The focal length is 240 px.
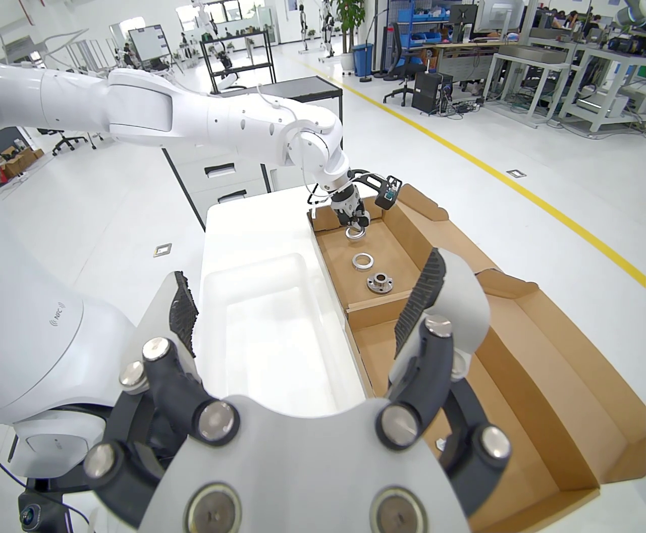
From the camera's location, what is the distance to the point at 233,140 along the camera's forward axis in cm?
41.6

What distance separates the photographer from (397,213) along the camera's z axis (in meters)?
0.63

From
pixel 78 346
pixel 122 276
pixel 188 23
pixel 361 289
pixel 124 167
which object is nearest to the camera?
pixel 78 346

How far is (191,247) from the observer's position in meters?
1.74

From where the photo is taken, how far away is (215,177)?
1.08 m

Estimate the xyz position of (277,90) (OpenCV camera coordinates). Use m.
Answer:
(-0.147, -0.702, 1.024)

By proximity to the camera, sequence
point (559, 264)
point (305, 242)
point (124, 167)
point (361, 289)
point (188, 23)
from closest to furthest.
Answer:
point (361, 289) < point (305, 242) < point (559, 264) < point (124, 167) < point (188, 23)

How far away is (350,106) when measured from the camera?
11.966ft

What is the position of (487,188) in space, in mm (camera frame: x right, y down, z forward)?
(1413, -536, 1888)

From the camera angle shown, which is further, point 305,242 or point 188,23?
point 188,23

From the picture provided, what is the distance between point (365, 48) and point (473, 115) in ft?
8.95

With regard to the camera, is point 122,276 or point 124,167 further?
point 124,167

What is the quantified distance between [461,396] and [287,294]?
18.98 inches

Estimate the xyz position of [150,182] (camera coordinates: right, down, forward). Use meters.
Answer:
(-1.720, -0.776, 2.580)

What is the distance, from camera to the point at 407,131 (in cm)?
278.4

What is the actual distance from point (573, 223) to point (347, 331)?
205.7 centimetres

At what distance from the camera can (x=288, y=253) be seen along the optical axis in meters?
0.64

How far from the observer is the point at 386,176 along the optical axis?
2.16 metres

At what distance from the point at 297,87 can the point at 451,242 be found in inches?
35.57

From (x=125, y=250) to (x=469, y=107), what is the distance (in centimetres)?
419.4

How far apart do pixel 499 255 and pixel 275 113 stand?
159.6 cm

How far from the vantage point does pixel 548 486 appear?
0.27 m

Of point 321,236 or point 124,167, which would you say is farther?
point 124,167
